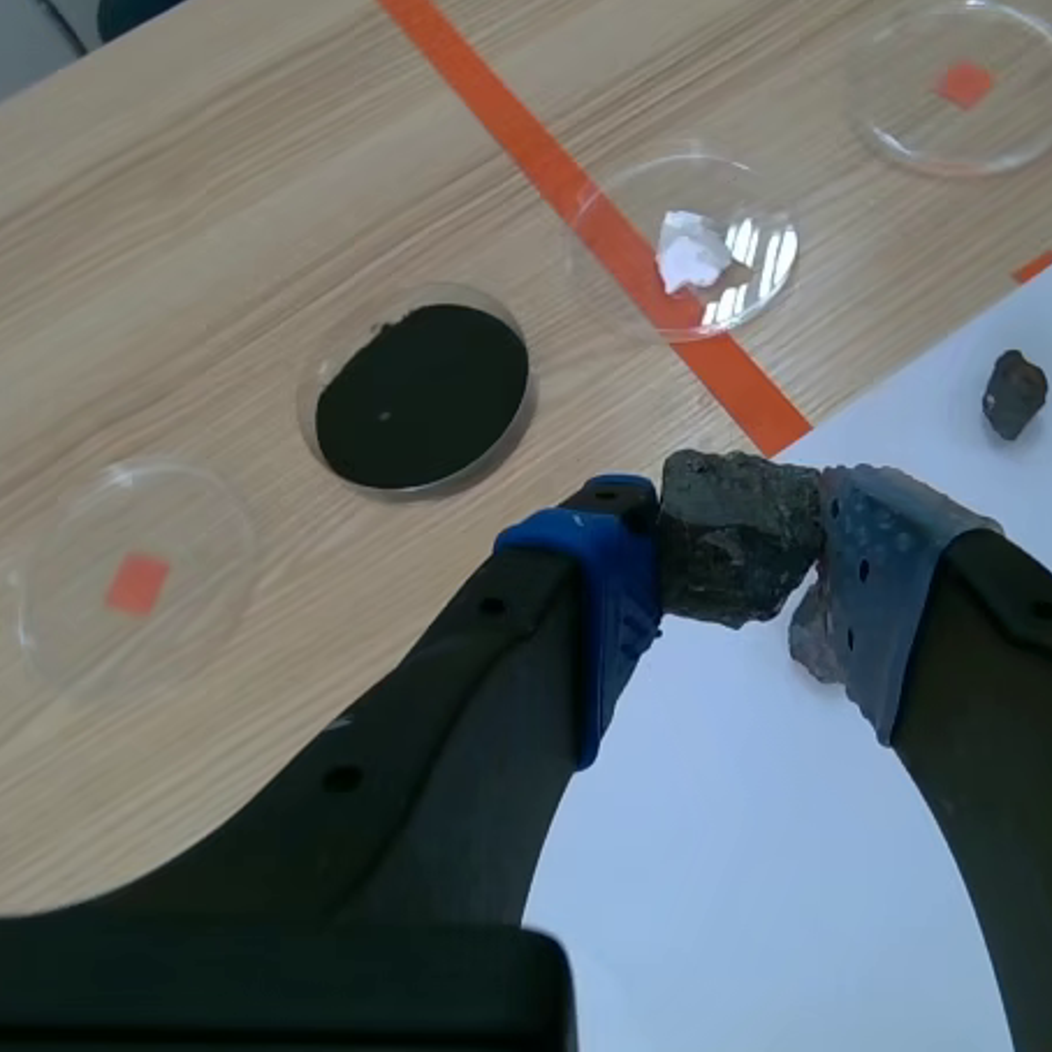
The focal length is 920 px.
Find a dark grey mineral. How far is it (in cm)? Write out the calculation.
Pixel: (740, 536)
Opposite edges: (733, 627), (747, 456)
Apparent span = √((747 − 733)² + (627 − 456)²) = 172 px
Actual span ≈ 2.8 cm
Distance = focal length × actual span ÷ apparent span = 920 × 2.8 ÷ 172 = 15.0 cm
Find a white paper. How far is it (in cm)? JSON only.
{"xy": [747, 888], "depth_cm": 26.3}
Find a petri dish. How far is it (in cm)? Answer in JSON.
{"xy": [967, 89], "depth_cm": 37.0}
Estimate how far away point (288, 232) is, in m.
0.385
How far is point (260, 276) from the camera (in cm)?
37.8
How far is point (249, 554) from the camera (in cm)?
32.7
